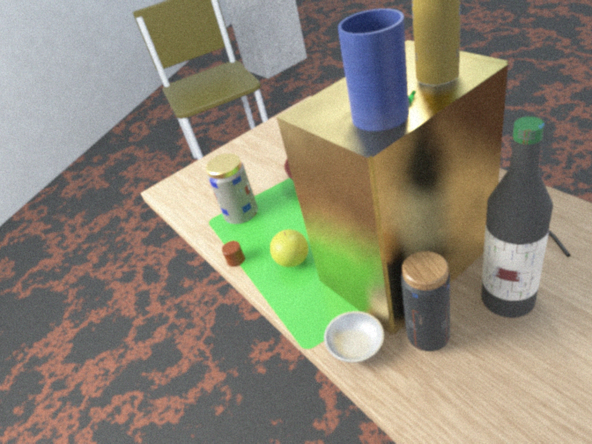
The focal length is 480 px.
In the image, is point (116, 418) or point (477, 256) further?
point (116, 418)

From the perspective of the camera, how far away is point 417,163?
0.57 meters

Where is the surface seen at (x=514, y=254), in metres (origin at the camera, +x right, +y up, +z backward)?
(0.279, -0.041, -0.612)

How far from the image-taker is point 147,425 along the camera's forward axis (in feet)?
5.29

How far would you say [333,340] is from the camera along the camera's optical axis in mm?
718

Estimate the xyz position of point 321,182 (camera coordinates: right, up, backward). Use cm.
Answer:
(3.4, 5.1, -62.1)

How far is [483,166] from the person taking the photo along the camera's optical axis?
669 mm

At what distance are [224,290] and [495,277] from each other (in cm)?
147.5

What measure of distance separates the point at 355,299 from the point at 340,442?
0.87 meters

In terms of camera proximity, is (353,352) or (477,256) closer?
(353,352)

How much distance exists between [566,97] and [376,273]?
7.944 feet

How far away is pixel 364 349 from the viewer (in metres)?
0.70

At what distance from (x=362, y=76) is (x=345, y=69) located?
0.03 metres

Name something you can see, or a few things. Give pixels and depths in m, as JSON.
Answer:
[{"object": "bottle", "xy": [517, 227], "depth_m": 0.582}, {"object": "mug", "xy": [375, 68], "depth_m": 0.497}, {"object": "jar", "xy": [426, 300], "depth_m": 0.603}, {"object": "cylinder", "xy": [233, 254], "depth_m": 0.872}]

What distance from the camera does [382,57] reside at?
0.49m

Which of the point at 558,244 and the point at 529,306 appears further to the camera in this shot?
the point at 558,244

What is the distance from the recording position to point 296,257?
82.8cm

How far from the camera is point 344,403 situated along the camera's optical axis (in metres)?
1.52
